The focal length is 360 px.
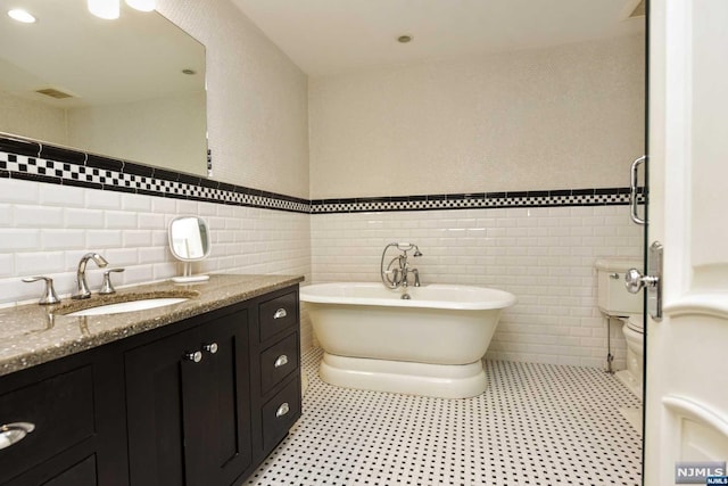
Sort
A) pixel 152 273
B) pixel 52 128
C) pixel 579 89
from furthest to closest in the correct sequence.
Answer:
pixel 579 89 > pixel 152 273 > pixel 52 128

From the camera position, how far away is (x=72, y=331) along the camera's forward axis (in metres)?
0.89

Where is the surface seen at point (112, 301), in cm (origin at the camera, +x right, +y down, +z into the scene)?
(-98, 23, 140)

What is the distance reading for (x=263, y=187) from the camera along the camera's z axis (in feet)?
8.87

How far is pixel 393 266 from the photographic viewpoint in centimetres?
331

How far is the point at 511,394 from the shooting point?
7.93 feet

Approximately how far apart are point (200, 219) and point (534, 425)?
2209 mm

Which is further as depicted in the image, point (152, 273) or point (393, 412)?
point (393, 412)

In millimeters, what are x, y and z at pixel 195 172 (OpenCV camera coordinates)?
(-951, -397, 2010)

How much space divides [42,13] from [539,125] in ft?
10.2

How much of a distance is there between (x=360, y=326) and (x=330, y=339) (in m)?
0.27

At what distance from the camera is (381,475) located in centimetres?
163

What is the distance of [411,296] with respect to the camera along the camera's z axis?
3.00m

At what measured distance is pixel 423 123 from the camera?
3191 millimetres

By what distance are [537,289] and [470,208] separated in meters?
0.88

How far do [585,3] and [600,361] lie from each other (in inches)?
104

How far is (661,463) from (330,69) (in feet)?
11.2

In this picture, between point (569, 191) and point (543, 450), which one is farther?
point (569, 191)

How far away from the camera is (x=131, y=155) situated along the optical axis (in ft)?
5.38

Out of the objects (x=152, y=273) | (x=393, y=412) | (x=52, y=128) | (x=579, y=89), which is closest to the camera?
(x=52, y=128)

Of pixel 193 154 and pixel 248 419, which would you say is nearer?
pixel 248 419

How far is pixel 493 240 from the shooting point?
3.07 m

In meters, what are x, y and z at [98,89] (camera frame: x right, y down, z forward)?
(-1.15, -0.66, 1.54)
